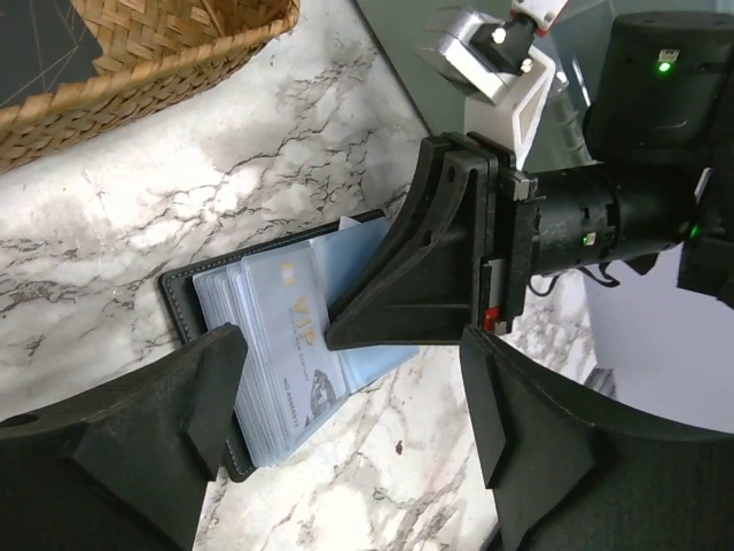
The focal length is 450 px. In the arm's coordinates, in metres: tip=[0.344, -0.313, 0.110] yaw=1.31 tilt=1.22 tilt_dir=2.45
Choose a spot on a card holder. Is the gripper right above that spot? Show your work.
Card holder: at (177, 281)
Going straight down, the gripper lands at: (205, 341)
Offset right in the picture ~ -0.018 m
Offset up in the picture ~ 0.026 m
Picture right, in the arm's axes = (cos(yaw), sin(yaw)) = (cos(1.31), sin(1.31)) = (0.258, 0.966)
Picture up, in the arm's axes = (-sin(yaw), cos(yaw)) = (-0.966, 0.258)
Move = offset right * picture right + offset up * picture up = -0.018 * (0.258, 0.966) + 0.026 * (-0.966, 0.258) = (-0.030, -0.011) m
New position = tip + move = (0.344, -0.313) + (-0.030, -0.011) = (0.314, -0.324) m
Distance to move = sqrt((-0.030)**2 + (-0.011)**2) = 0.032 m
Lined up (within 0.02 m)? 0.032 >= 0.02, so no
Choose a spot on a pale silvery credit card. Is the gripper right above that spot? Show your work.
Pale silvery credit card: at (306, 375)
Going straight down, the gripper lands at: (205, 341)
Offset right in the picture ~ 0.046 m
Offset up in the picture ~ -0.017 m
Picture right, in the arm's axes = (cos(yaw), sin(yaw)) = (cos(1.31), sin(1.31)) = (0.258, 0.966)
Picture up, in the arm's axes = (-sin(yaw), cos(yaw)) = (-0.966, 0.258)
Move = offset right * picture right + offset up * picture up = 0.046 * (0.258, 0.966) + (-0.017) * (-0.966, 0.258) = (0.028, 0.040) m
New position = tip + move = (0.344, -0.313) + (0.028, 0.040) = (0.372, -0.273) m
Distance to move = sqrt(0.028**2 + 0.040**2) = 0.049 m
Lined up (within 0.02 m)? 0.049 >= 0.02, so no
